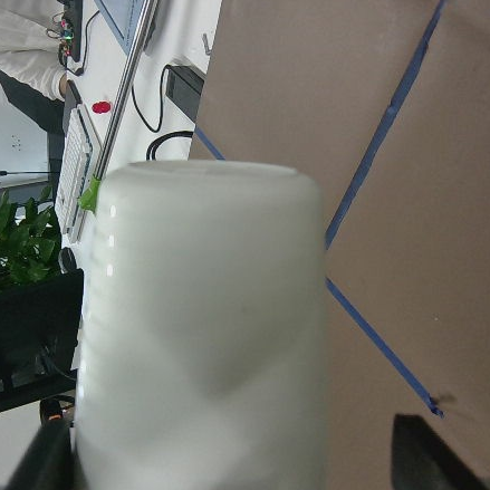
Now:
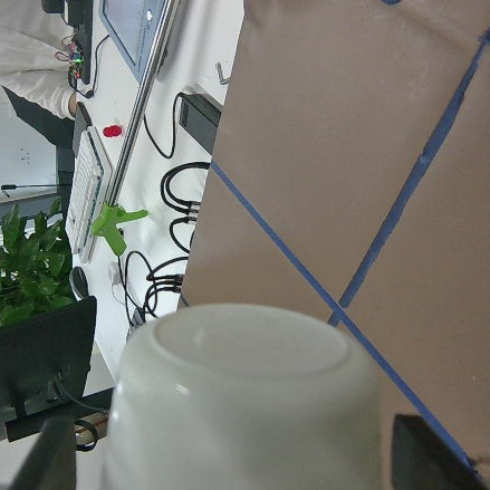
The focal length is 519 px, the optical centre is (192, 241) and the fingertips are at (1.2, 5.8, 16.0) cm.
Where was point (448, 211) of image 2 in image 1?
[413, 159]
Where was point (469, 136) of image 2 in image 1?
[432, 84]
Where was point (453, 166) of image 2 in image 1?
[418, 115]
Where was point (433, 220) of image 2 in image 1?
[400, 169]
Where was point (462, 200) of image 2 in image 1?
[426, 147]
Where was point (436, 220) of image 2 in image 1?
[403, 169]
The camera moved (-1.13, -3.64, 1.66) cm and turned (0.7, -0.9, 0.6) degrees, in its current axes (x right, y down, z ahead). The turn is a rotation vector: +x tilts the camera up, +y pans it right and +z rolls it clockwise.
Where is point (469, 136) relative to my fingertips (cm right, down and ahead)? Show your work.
Same point in image 1: (432, 84)
Lens distortion: small
Corrected for the turn = (432, 84) rotated by (-0.7, 0.9, -0.6) degrees = (439, 87)
Disparity in y = 87 − 136 = -49 px
Pixels from centre = 87 − 241 = -154 px
Depth = (focal length × move down − pixels from centre × move ahead) / disparity = (519 × (-3.64) − (-154) × 1.66) / (-49) = (-1889.16 − (-255.64)) / (-49) = -1633.52 / (-49) = 33.3 cm
Right of the camera = (x − centre x) × depth / focal length = (469 − 192) × 33.3 / 519 = 17.8 cm
Down from the camera = (y − centre y) × depth / focal length = (136 − 241) × 33.3 / 519 = -6.7 cm
From the fingertips = (right, down, depth) − fingertips = (17.8, -6.7, 33.3) − (1.2, 5.8, 16.0) = (16.6, -12.5, 17.3) cm
Between the fingers? no
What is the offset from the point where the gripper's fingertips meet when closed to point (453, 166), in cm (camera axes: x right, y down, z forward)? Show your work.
Same point in image 1: (418, 115)
Lens distortion: small
Corrected for the turn = (418, 115) rotated by (-0.7, 0.9, -0.6) degrees = (426, 118)
Disparity in y = 118 − 166 = -48 px
Pixels from centre = 118 − 241 = -123 px
Depth = (focal length × move down − pixels from centre × move ahead) / disparity = (519 × (-3.64) − (-123) × 1.66) / (-48) = (-1889.16 − (-204.18)) / (-48) = -1684.98 / (-48) = 35.1 cm
Right of the camera = (x − centre x) × depth / focal length = (453 − 192) × 35.1 / 519 = 17.7 cm
Down from the camera = (y − centre y) × depth / focal length = (166 − 241) × 35.1 / 519 = -5.1 cm
From the fingertips = (right, down, depth) − fingertips = (17.7, -5.1, 35.1) − (1.2, 5.8, 16.0) = (16.5, -10.9, 19.1) cm
Between the fingers? no
